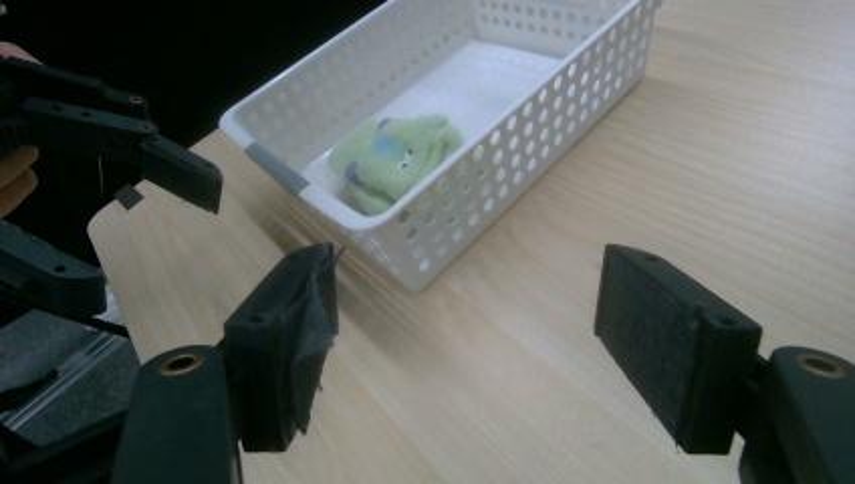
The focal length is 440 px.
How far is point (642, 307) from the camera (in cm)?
8.5
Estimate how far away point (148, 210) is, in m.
0.45
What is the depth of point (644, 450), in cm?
20.2
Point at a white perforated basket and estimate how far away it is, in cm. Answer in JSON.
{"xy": [521, 65], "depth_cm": 42.2}
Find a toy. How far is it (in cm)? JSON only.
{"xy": [394, 150], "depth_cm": 31.9}
